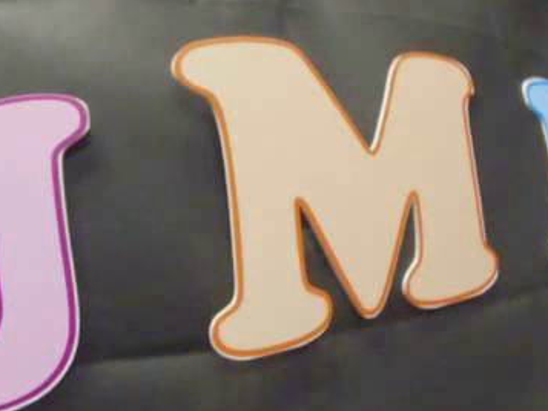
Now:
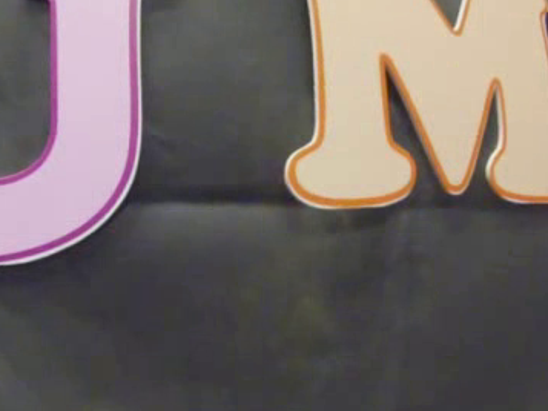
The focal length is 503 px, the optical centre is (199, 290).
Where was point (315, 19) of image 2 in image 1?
[230, 173]
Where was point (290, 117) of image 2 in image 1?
[215, 269]
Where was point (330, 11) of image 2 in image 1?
[244, 163]
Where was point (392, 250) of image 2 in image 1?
[317, 370]
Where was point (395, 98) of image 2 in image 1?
[310, 239]
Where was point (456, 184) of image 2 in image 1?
[372, 308]
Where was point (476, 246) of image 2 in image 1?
[399, 348]
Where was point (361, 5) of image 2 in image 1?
[275, 148]
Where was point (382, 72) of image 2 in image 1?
[297, 217]
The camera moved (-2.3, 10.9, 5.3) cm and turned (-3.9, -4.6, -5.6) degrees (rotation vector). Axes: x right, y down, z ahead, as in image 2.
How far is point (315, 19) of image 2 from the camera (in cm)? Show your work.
Same point in image 1: (230, 173)
Lens distortion: too large to triangulate
Depth ≈ 33.8 cm
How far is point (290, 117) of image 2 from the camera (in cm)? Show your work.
Same point in image 1: (215, 269)
Lens distortion: too large to triangulate
Depth ≈ 36.1 cm
